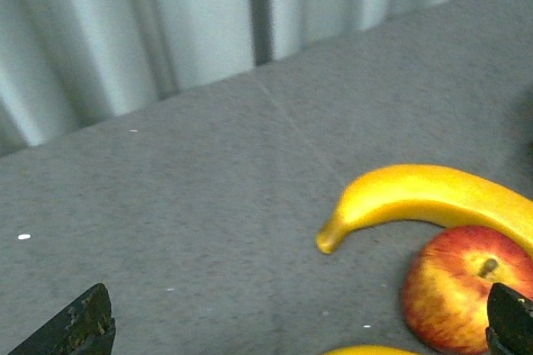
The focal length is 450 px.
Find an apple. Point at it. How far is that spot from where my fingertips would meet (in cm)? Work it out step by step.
Where the fingertips would meet: pixel (289, 291), depth ≈ 10.2 cm
Apple: pixel (464, 284), depth ≈ 23.7 cm
Forward = object depth - fingertip depth = 23.7 - 10.2 = 13.5 cm
Right of the fingertips ≈ 10.5 cm
Down from the fingertips ≈ 2.5 cm
Distance = sqrt(forward^2 + right^2 + down^2) = sqrt(13.5^2 + 10.5^2 + 2.5^2) = 17.3 cm
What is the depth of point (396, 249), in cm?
32.4
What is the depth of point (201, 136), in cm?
41.6
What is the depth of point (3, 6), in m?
0.342
